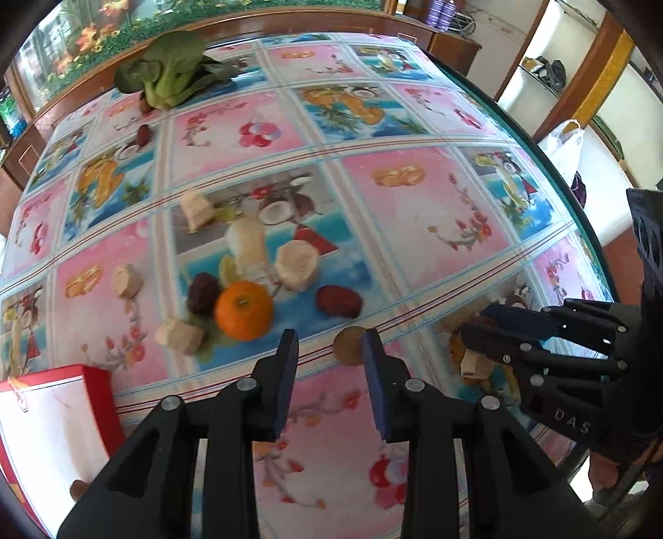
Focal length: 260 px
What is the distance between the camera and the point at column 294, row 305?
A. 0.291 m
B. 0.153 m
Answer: B.
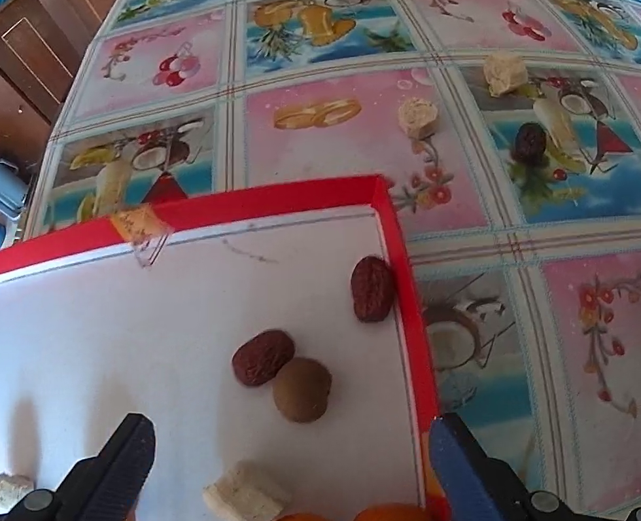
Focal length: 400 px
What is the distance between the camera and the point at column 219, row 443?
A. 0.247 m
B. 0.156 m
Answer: B.
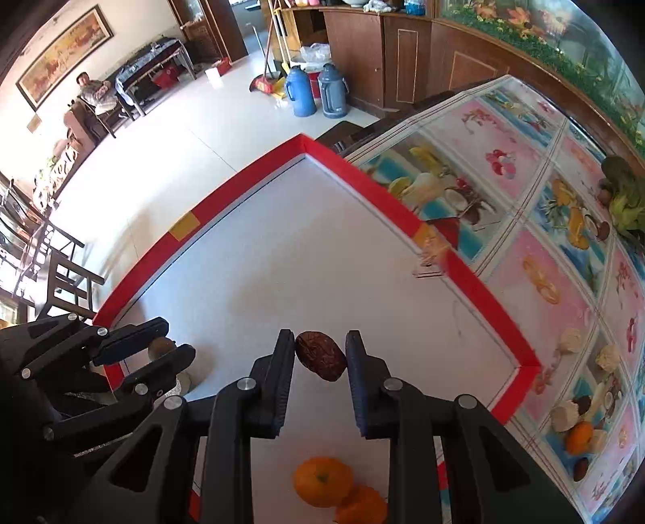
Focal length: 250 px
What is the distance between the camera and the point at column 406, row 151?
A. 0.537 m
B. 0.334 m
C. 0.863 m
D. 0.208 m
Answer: D.
